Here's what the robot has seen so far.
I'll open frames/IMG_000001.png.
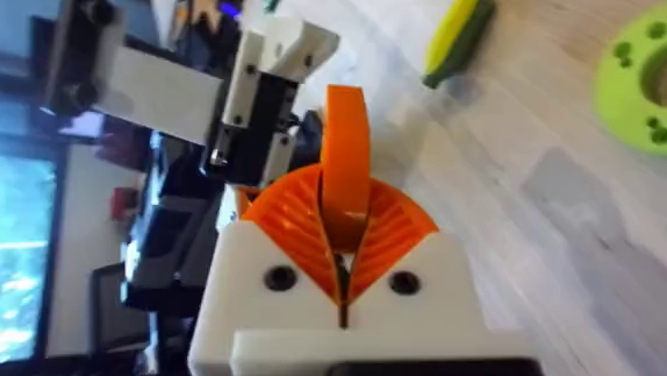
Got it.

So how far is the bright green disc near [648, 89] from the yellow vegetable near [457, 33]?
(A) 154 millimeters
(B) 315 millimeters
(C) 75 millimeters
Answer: (A)
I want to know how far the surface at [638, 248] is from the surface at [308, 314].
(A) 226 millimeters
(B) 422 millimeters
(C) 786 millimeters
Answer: (A)
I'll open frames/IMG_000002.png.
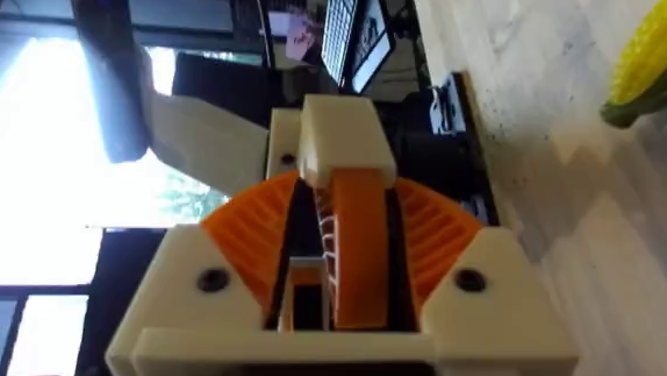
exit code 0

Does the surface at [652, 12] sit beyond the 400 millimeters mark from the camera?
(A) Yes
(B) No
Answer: (B)
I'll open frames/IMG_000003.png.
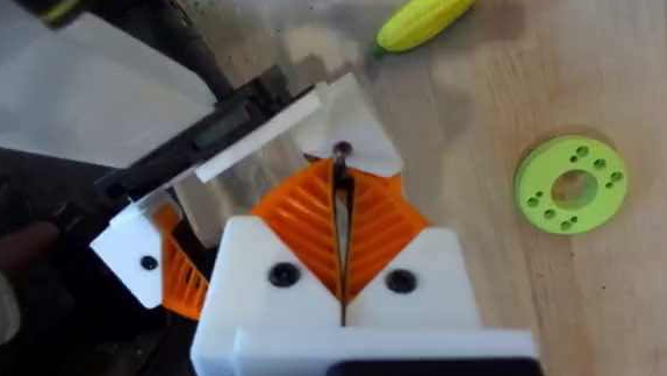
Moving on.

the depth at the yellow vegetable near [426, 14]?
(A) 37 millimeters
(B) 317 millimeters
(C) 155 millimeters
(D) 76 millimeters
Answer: (B)
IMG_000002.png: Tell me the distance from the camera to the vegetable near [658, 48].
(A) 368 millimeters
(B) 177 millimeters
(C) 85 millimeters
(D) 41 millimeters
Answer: (B)
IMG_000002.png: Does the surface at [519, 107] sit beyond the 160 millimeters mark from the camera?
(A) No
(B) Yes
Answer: (B)
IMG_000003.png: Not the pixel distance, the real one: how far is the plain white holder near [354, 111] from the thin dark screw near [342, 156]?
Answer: 23 millimeters
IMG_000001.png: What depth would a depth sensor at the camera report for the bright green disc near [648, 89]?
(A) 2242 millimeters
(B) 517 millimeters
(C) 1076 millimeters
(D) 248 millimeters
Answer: (D)
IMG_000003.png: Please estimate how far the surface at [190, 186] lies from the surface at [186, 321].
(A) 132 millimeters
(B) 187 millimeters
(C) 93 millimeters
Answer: (A)
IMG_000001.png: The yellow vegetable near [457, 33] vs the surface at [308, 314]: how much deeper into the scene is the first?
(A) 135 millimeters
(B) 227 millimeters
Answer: (B)
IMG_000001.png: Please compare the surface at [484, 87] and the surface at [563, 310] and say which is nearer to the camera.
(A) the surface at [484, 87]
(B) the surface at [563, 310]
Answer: (B)
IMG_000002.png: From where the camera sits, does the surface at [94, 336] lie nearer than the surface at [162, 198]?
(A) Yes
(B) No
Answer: (A)
